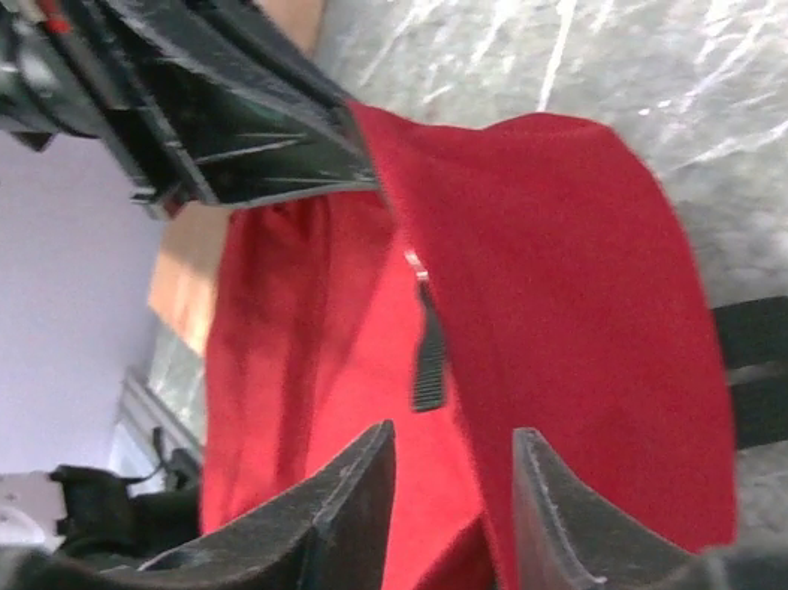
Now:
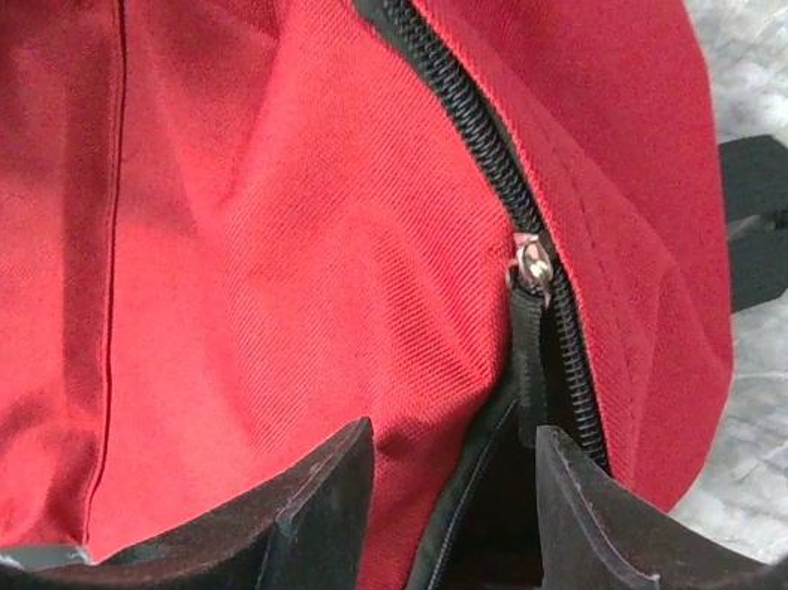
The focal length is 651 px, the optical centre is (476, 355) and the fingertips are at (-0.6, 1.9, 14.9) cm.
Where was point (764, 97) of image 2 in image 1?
[773, 235]
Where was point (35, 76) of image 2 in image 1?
[277, 287]
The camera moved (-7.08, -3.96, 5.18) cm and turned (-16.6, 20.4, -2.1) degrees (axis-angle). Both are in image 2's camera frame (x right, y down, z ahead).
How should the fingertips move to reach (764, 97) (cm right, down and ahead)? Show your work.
Match in image 1: (773, 235)
Lens distortion: small
With the camera's turn undone = (773, 235) rotated by (16.6, -20.4, 2.1) degrees = (544, 51)
Disparity in x = 544 − 764 = -220 px
Pixels from centre = 544 − 476 = 68 px
Depth = (focal length × move right − pixels from centre × move ahead) / disparity = (651 × (-7.08) − 68 × 5.18) / (-220) = (-4609.08 − 352.24) / (-220) = -4961.32 / (-220) = 22.6 cm
Right of the camera ≈ 10.1 cm
Down from the camera ≈ -9.0 cm
Offset = (right, down, depth) − fingertips = (10.1, -9.0, 22.6) − (-0.6, 1.9, 14.9) = (10.7, -10.9, 7.7) cm
Between the fingers? no
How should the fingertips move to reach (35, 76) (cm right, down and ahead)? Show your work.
Match in image 1: (277, 287)
Lens distortion: small
With the camera's turn undone = (277, 287) rotated by (16.6, -20.4, 2.1) degrees = (-51, 29)
Disparity in x = -51 − 35 = -86 px
Pixels from centre = -51 − 476 = -527 px
Depth = (focal length × move right − pixels from centre × move ahead) / disparity = (651 × (-7.08) − (-527) × 5.18) / (-86) = (-4609.08 − (-2729.86)) / (-86) = -1879.22 / (-86) = 21.9 cm
Right of the camera ≈ -15.1 cm
Down from the camera ≈ -9.5 cm
Offset = (right, down, depth) − fingertips = (-15.1, -9.5, 21.9) − (-0.6, 1.9, 14.9) = (-14.5, -11.4, 7.0) cm
Between the fingers? no
